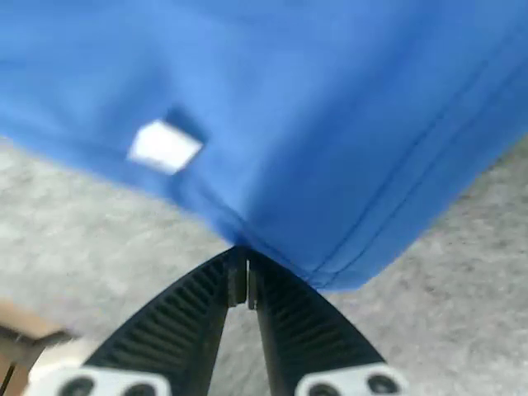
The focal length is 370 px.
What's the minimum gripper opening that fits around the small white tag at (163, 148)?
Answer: 1.7 cm.
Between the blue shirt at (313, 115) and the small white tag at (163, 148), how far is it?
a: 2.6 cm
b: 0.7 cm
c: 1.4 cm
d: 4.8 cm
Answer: d
